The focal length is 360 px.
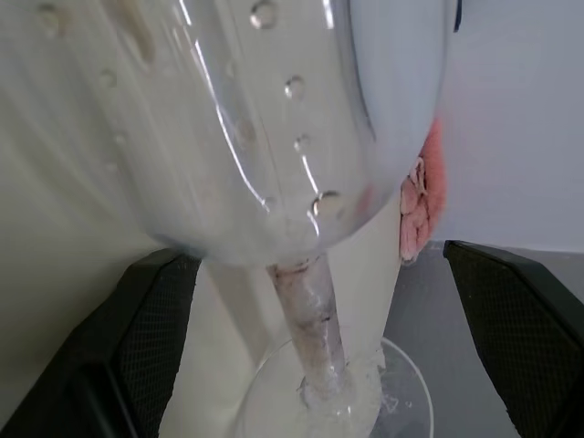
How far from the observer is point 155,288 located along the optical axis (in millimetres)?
69

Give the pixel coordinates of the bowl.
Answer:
(228, 118)

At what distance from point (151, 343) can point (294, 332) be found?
6.6 cm

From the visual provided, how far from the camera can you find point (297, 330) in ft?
0.404

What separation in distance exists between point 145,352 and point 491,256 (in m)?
0.076

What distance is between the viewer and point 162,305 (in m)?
0.073

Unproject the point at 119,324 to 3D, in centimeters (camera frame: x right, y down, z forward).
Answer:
(-2.8, 1.8, 6.0)

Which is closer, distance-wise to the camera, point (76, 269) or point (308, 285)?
point (76, 269)

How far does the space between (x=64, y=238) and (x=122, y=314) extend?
22 mm

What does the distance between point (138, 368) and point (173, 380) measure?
0.064ft

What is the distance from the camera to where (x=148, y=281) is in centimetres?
7.0

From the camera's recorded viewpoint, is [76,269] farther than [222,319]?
No

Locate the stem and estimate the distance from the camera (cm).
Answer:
[310, 319], 11.7 cm

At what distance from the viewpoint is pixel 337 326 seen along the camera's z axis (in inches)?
5.34

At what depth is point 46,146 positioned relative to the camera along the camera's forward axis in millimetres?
68

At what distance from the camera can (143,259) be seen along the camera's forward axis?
3.08 inches

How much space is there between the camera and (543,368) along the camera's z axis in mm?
66

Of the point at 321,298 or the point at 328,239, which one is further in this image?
the point at 321,298

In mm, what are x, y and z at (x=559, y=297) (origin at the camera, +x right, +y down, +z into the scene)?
(51, 14, 66)
